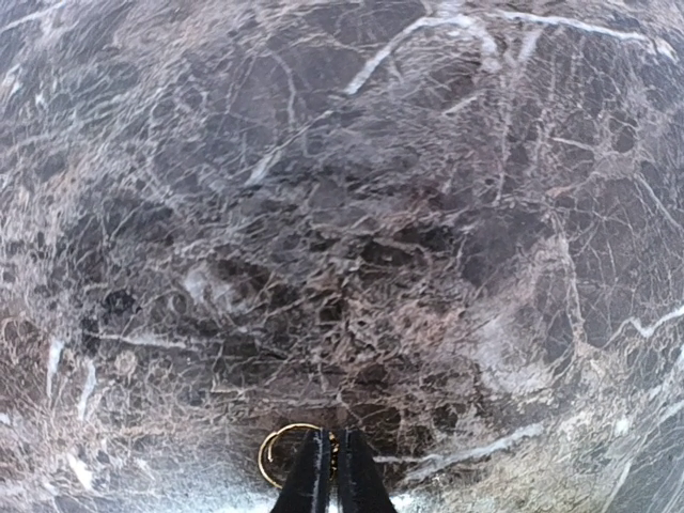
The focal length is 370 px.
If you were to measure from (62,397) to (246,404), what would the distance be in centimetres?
6.9

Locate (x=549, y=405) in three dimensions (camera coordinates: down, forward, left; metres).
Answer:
(0.047, 0.096, -0.069)

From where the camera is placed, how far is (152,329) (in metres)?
0.10

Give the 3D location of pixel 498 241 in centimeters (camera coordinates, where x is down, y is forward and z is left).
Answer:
(-0.5, 9.8, -4.8)

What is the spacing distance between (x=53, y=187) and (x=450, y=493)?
0.17m

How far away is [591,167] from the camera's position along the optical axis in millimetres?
99

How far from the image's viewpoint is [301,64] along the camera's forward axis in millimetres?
102

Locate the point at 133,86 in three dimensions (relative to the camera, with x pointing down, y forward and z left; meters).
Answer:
(-0.058, 0.102, 0.067)

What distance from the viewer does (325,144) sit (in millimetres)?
100

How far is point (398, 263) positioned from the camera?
9.8cm

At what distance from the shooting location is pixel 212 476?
9.6 cm

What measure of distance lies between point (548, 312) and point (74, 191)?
0.16m

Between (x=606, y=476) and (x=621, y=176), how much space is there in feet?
0.36

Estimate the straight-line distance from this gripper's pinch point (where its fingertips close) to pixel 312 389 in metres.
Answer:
0.02

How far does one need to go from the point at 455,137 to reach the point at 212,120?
2.86 inches

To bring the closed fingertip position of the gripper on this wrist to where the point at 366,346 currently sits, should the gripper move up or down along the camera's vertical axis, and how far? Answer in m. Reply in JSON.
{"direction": "up", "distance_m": 0.028}

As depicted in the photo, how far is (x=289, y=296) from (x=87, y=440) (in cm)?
9.0

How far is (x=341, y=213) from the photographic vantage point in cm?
9.9

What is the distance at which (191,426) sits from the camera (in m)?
0.10

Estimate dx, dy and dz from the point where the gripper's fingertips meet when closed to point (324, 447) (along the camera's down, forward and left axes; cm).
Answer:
(-0.6, -1.3, 0.2)

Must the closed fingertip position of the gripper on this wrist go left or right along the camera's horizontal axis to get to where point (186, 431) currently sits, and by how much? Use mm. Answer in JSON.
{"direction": "left", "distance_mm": 44}

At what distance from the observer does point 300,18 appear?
4.03 inches
